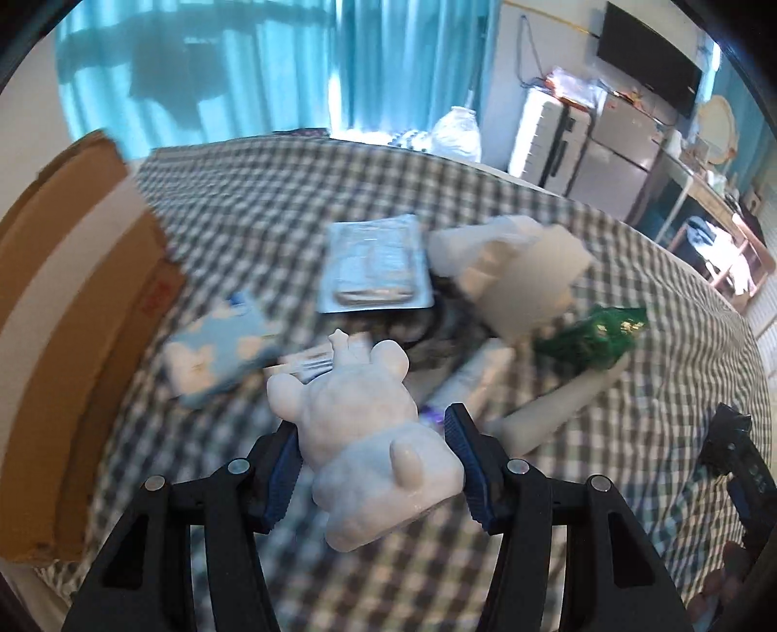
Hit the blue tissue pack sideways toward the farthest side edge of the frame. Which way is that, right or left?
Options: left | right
right
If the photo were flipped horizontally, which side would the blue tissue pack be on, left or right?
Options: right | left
right
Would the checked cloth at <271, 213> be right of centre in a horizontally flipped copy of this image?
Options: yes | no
yes
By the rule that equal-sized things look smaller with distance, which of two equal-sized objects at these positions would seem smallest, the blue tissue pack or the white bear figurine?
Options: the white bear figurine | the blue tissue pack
the blue tissue pack
